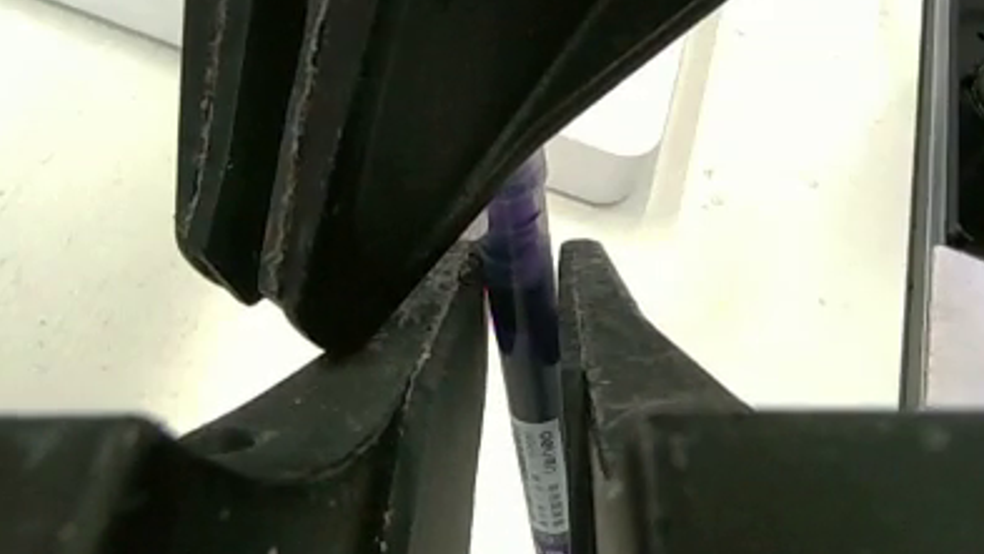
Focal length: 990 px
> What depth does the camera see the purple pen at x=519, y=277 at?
13.0 cm
